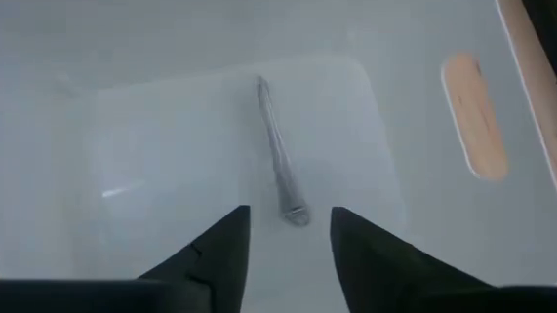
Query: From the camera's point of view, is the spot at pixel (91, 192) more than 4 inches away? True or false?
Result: true
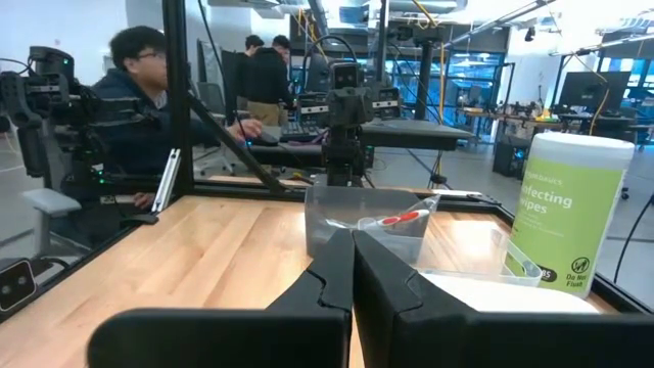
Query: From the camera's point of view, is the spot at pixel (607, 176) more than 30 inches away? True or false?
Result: false
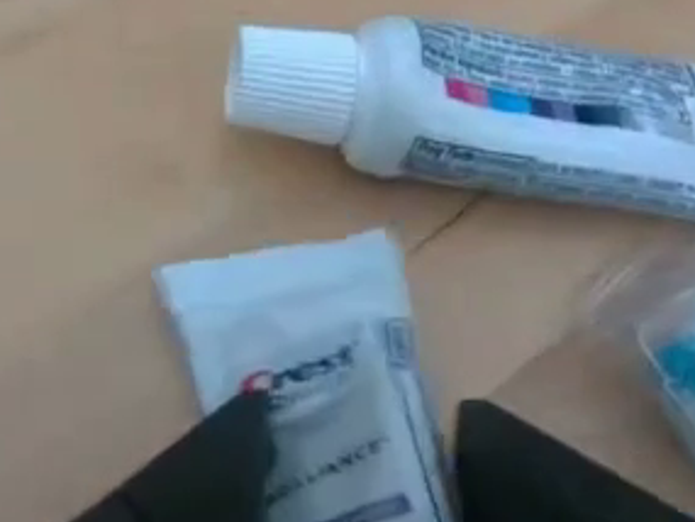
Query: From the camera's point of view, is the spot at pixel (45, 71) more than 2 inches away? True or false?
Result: true
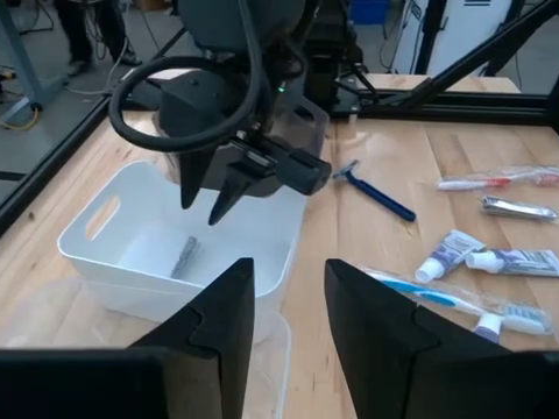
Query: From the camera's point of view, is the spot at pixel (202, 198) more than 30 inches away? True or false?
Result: false
